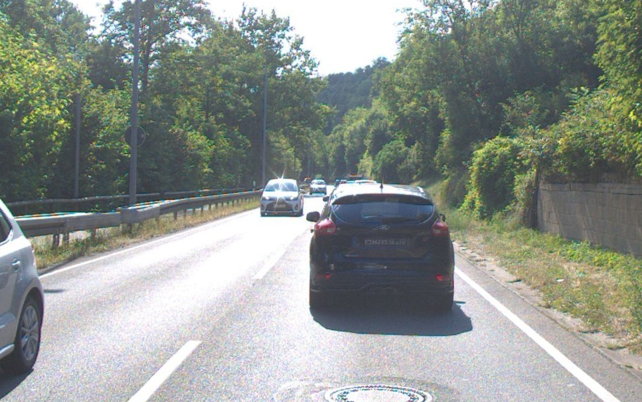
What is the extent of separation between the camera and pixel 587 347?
350 inches

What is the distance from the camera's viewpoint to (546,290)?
13.4 m

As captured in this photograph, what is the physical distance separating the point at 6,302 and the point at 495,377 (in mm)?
3859

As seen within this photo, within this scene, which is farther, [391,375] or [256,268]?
[256,268]

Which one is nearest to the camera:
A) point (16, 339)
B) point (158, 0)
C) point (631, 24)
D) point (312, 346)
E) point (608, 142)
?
point (16, 339)

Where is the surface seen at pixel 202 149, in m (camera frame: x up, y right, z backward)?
(2.88, -6.89, -56.34)

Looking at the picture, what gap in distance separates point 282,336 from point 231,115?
6785cm

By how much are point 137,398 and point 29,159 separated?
20.8 m

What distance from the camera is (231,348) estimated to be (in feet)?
29.1

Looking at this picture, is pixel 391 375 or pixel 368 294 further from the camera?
pixel 368 294

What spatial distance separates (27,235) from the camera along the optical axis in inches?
347

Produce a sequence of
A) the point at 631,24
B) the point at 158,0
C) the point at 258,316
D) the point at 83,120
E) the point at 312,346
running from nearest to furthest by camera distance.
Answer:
the point at 312,346 → the point at 258,316 → the point at 631,24 → the point at 83,120 → the point at 158,0

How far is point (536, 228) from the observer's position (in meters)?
26.0

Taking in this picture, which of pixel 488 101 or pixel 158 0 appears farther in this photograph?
pixel 158 0

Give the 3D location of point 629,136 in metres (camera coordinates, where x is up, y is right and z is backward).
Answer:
(0.91, 4.56, -13.89)

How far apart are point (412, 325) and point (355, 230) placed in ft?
4.49

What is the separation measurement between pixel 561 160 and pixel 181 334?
584 inches

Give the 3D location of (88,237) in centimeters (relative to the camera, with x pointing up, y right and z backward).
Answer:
(-31, -210, -885)

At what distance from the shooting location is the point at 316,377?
24.9 ft

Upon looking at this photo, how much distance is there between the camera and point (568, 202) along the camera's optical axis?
73.5 feet

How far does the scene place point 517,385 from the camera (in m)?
7.26

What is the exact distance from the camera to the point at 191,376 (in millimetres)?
7683

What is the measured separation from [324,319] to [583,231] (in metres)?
11.8
